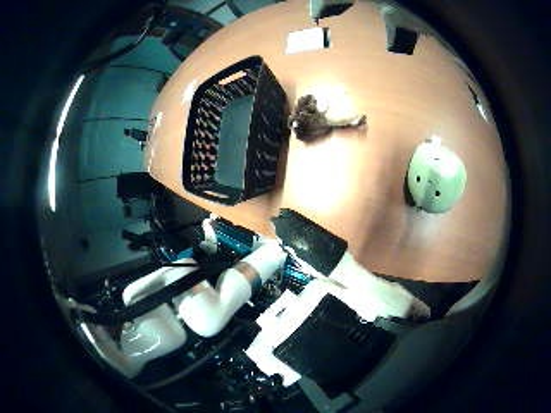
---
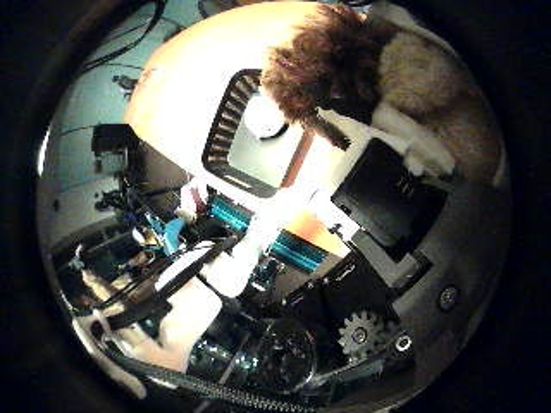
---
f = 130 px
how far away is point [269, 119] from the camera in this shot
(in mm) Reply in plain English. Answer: The camera is 344 mm from point [269, 119].
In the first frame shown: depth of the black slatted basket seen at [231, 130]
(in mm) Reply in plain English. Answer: The camera is 410 mm from the black slatted basket seen at [231, 130].
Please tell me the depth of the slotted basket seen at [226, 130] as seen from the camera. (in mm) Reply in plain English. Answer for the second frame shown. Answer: Maybe 418 mm.
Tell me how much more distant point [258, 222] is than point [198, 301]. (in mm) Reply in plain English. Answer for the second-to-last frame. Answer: Roughly 216 mm.
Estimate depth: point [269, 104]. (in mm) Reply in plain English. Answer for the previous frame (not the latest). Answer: I'd estimate 244 mm.
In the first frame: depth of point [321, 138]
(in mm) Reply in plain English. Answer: Its depth is about 281 mm.
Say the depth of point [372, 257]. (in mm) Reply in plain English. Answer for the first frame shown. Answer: Somewhere near 253 mm.
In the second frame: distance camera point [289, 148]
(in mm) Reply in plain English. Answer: About 429 mm from the camera.
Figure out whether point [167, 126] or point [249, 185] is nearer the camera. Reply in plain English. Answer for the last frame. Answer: Point [249, 185] is closer.
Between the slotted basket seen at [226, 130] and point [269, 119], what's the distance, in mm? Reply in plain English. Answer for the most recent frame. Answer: Roughly 177 mm in a straight line.
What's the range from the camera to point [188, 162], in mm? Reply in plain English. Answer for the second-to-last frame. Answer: Roughly 374 mm.
